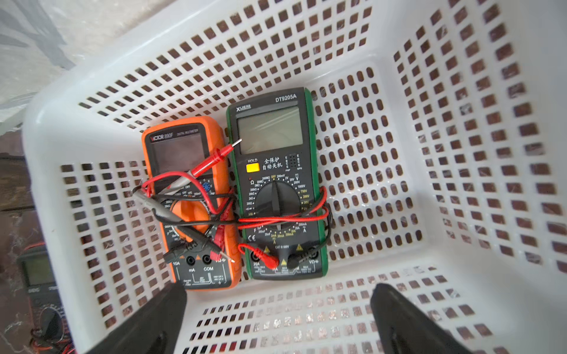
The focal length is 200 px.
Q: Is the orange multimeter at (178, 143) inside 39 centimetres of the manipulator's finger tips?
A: yes
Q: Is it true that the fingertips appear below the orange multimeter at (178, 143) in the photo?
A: yes
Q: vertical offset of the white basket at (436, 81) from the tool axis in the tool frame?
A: up 8.1 centimetres
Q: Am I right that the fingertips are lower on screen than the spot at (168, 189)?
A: yes
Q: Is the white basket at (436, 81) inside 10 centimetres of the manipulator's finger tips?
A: no
